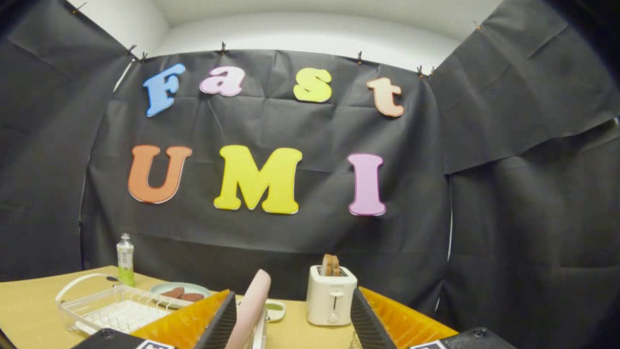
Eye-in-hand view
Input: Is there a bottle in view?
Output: yep
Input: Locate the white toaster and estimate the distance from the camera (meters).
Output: <330, 294>, 0.517 meters
